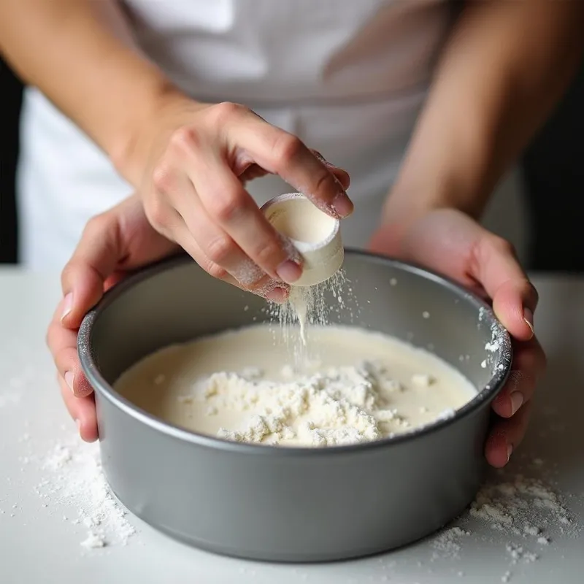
**Question:** Need to know how long the small white scoop is before moving on.
**Answer:** 5.1 cm

**Question:** Is the width of the cake pan seen at (291, 478) above 9 cm?
**Answer:** Yes

**Question:** So how long's the flour mound seen at (304, 407)?
**Answer:** 10.6 cm

